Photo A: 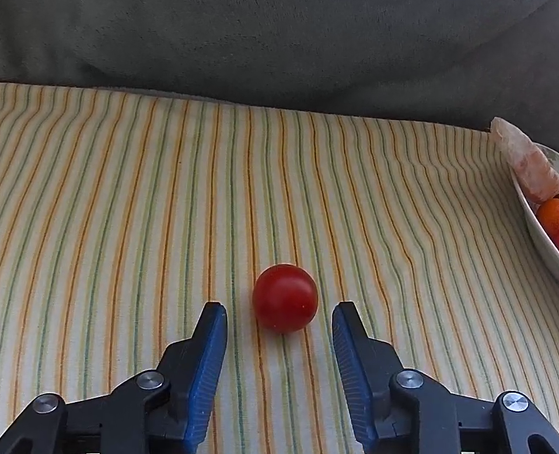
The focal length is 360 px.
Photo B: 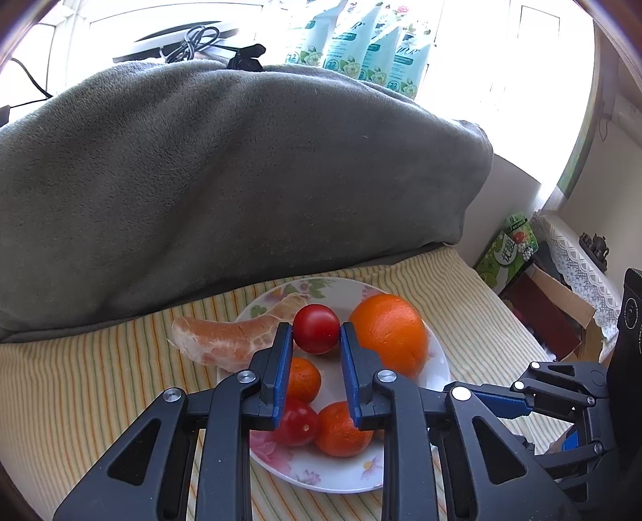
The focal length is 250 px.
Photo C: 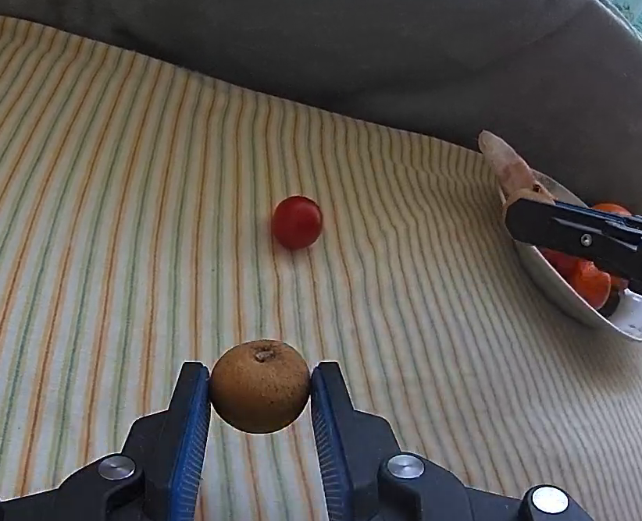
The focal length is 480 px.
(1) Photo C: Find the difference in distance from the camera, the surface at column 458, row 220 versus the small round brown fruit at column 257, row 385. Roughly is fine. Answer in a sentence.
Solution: The surface at column 458, row 220 sits 0.22 m further back.
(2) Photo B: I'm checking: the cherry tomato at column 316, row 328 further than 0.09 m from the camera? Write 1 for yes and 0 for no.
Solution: 1
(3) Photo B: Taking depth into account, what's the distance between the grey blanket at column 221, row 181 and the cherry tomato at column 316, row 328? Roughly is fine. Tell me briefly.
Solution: Roughly 0.11 m in a straight line.
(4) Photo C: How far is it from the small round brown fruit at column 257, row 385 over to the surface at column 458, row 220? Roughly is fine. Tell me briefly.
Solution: About 0.25 m apart.
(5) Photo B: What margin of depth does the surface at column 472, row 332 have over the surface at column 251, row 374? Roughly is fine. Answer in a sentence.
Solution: The surface at column 472, row 332 sits 0.17 m further back.
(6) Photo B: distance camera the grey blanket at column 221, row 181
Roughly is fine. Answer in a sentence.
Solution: I'd estimate 0.15 m.
